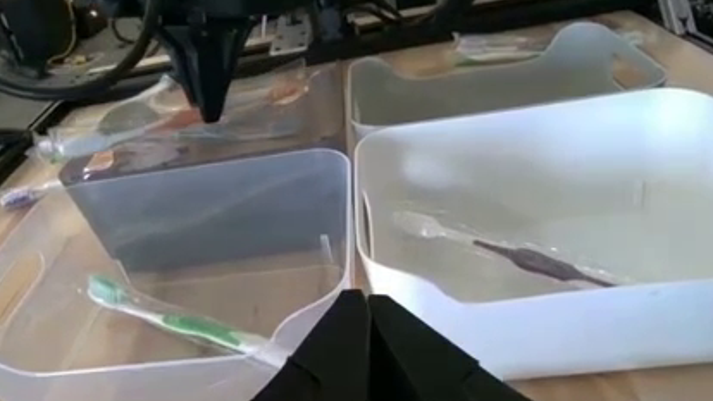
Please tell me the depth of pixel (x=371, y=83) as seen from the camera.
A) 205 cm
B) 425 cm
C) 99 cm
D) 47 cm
D)
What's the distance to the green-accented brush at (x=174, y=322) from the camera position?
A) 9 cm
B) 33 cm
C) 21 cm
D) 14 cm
B)
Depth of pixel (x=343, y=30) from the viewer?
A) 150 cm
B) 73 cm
B)
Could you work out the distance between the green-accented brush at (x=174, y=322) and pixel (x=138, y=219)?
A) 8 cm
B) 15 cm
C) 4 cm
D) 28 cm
A)
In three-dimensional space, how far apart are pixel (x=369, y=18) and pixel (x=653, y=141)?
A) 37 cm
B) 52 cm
B)
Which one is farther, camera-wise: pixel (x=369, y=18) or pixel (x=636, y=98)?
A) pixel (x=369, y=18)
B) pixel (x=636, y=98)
A)
